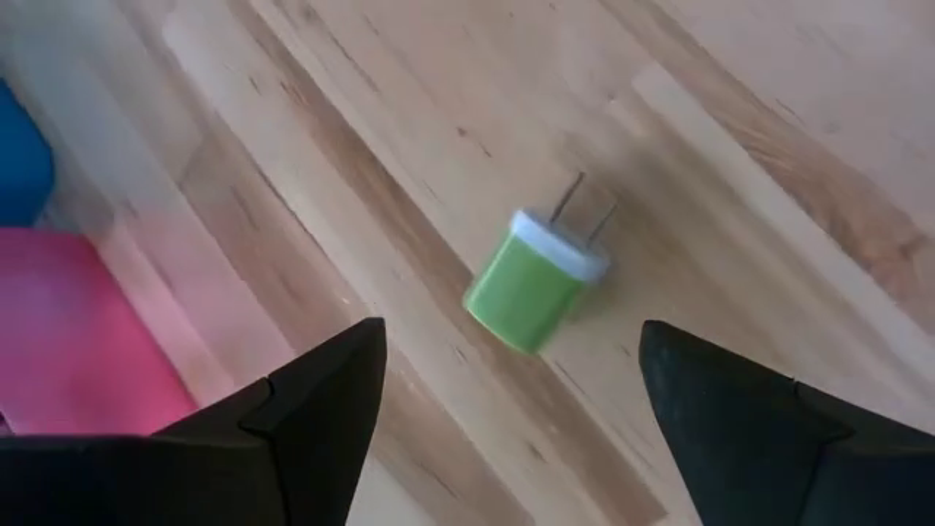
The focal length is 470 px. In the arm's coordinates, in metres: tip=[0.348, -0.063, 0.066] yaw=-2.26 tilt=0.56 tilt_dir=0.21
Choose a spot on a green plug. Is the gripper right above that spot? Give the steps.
Green plug: pixel (536, 282)
Going straight down, the gripper lands at: (547, 333)
Offset right in the picture: about -0.001 m
Offset up in the picture: about 0.014 m
Picture right, in the arm's axes = (cos(yaw), sin(yaw)) = (cos(-2.26), sin(-2.26)) = (-0.636, -0.772)
Picture up, in the arm's axes = (-sin(yaw), cos(yaw)) = (0.772, -0.636)
Move = offset right * picture right + offset up * picture up = -0.001 * (-0.636, -0.772) + 0.014 * (0.772, -0.636) = (0.011, -0.008) m
Goal = tip + move = (0.348, -0.063) + (0.011, -0.008) = (0.359, -0.071) m
Distance to move = sqrt(0.011^2 + (-0.008)^2) = 0.014 m
Lined up (within 0.02 m)? 0.014 < 0.02, so yes
